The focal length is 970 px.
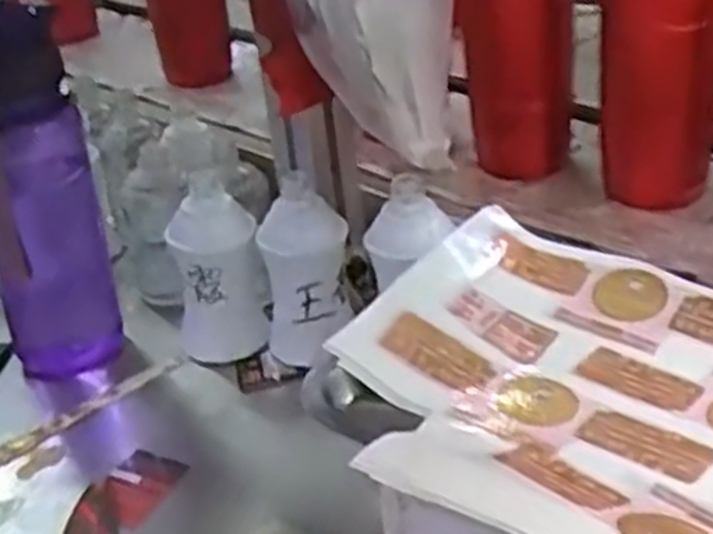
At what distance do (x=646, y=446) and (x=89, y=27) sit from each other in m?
0.90

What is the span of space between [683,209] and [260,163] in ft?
0.95

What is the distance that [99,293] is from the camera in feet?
1.96

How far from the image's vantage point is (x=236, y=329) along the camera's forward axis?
1.977 feet

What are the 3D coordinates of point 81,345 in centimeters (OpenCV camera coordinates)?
(-16.6, 4.7, 58.9)

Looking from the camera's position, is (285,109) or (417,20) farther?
(285,109)

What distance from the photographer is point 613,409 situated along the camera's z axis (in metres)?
0.47

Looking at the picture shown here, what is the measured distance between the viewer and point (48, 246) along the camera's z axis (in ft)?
1.81

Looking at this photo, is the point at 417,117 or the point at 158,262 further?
the point at 158,262

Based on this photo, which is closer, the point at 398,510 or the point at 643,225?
the point at 398,510

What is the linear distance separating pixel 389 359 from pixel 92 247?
0.20 meters

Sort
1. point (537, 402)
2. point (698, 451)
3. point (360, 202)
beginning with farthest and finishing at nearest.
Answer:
point (360, 202) > point (537, 402) > point (698, 451)

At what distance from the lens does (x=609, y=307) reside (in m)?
0.53

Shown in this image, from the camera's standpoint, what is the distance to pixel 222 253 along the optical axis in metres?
0.58

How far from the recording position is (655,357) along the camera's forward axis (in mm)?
500

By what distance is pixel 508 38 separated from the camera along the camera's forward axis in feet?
2.25

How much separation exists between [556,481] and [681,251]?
10.19 inches

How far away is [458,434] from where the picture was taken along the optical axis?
458mm

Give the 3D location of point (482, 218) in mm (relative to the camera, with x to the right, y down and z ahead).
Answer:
(74, -29, 573)

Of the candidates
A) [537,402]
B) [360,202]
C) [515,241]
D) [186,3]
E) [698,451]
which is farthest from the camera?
[186,3]

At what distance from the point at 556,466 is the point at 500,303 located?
12.3 centimetres

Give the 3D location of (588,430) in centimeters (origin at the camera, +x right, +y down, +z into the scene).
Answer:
(10.9, 7.7, 45.7)

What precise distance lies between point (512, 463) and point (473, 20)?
0.37 metres
